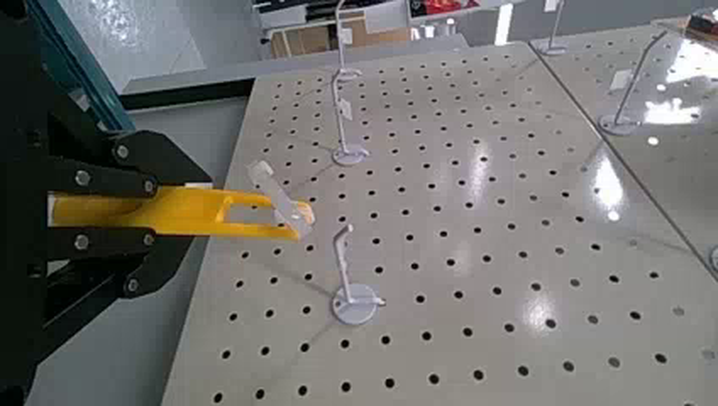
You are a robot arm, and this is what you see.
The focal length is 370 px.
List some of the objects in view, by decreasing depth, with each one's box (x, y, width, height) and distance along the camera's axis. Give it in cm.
white metal hook stand: [537, 0, 30, 56], 49.6 cm
white metal hook stand: [332, 0, 37, 166], 39.4 cm
white metal hook stand: [598, 30, 69, 105], 37.9 cm
white metal hook stand: [330, 223, 56, 102], 27.6 cm

